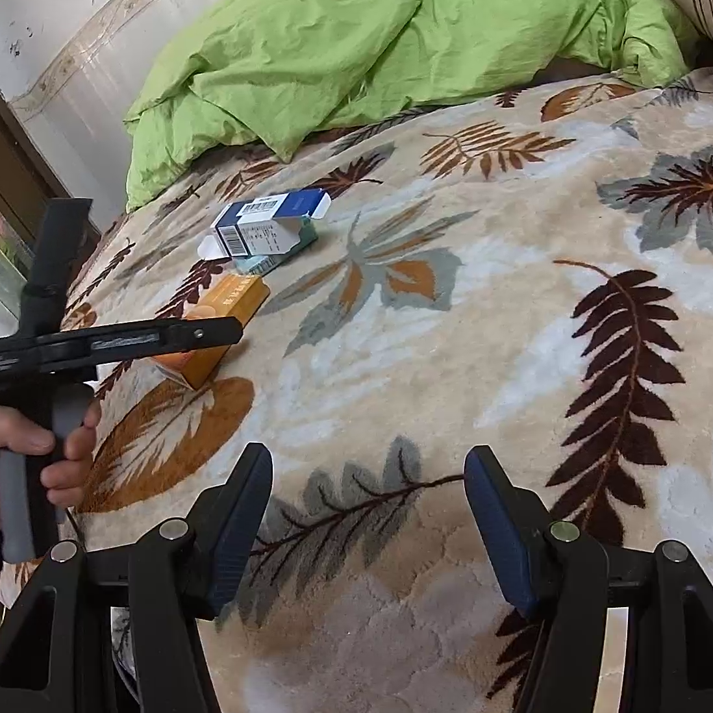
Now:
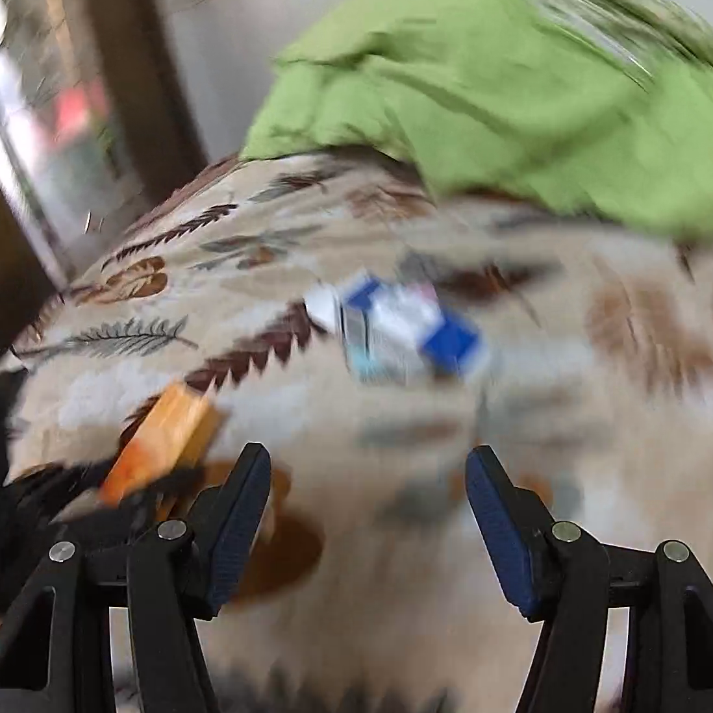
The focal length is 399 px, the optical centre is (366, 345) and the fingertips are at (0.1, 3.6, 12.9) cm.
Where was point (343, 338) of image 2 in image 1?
[231, 258]
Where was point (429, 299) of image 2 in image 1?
[282, 194]
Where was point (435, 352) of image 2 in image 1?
[293, 217]
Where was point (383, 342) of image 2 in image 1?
[254, 236]
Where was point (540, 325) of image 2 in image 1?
[383, 182]
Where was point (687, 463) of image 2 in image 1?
[548, 199]
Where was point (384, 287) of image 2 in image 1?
[244, 203]
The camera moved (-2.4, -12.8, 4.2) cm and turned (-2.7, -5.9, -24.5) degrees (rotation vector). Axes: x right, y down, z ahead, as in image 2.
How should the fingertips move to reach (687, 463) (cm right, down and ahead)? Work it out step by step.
Match in image 1: (548, 199)
Lens distortion: too large to triangulate
Depth by eye ≈ 19.6 cm
Right of the camera ≈ 21.7 cm
Down from the camera ≈ 8.0 cm
Offset = (right, down, depth) - fingertips = (21.7, 8.0, 19.6) - (0.1, 3.6, 12.9) = (21.6, 4.4, 6.7) cm
Would closing now pinch that exact spot? no
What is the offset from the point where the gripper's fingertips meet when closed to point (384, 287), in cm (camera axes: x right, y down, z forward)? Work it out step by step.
Match in image 1: (244, 203)
Lens distortion: too large to triangulate
Depth by eye ≈ 28.9 cm
Right of the camera = (x - centre x) · depth / focal length = (384 - 366) · 28.9 / 399 = 1.3 cm
Down from the camera = (y - centre y) · depth / focal length = (287 - 345) · 28.9 / 399 = -4.2 cm
Offset = (right, down, depth) - fingertips = (1.3, -4.2, 28.9) - (0.1, 3.6, 12.9) = (1.2, -7.8, 16.0) cm
Would closing now pinch that exact spot? no
